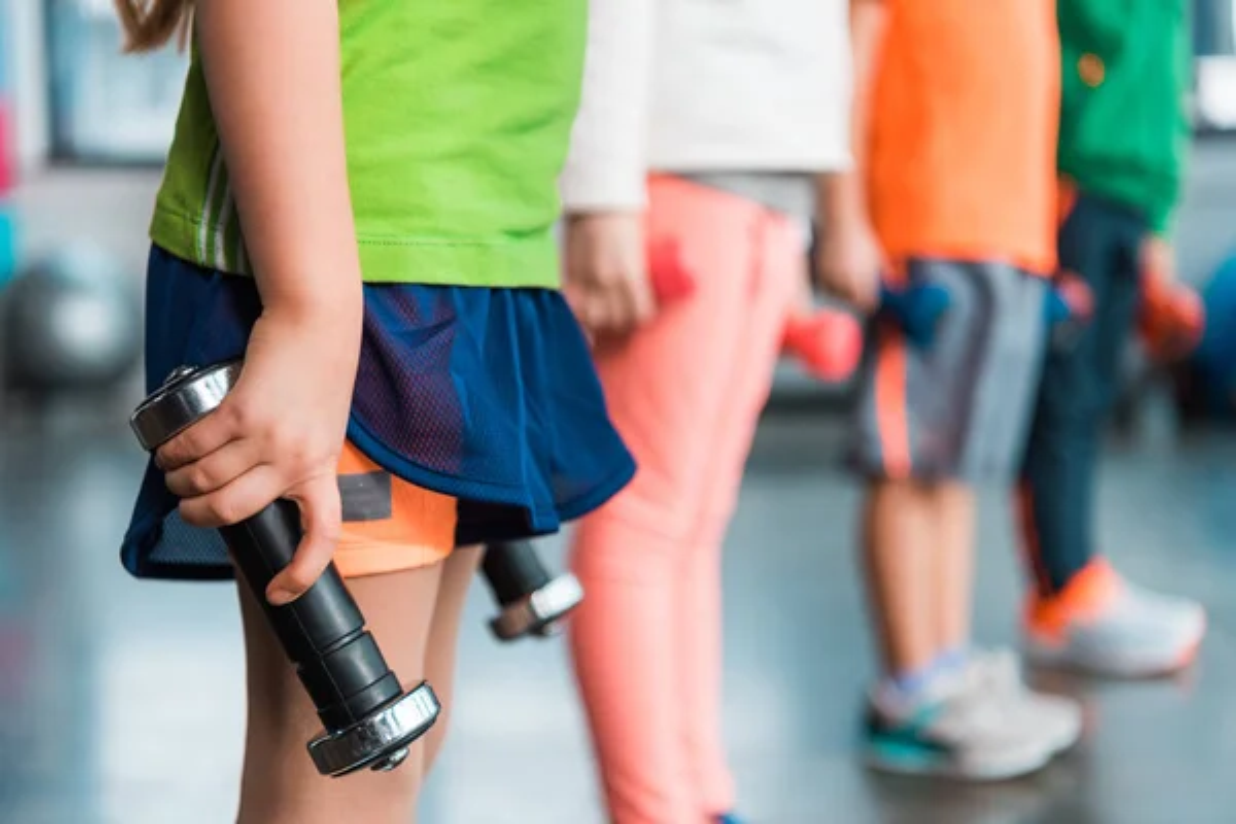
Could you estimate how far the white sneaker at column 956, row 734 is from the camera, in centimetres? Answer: around 246.0cm
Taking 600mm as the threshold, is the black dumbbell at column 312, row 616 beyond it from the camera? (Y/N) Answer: Y
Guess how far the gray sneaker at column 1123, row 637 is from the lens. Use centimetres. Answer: around 285.5cm
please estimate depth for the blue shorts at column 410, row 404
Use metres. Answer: around 1.452m
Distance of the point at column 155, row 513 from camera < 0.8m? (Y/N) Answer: N
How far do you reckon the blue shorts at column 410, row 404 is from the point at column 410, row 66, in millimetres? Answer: around 185mm
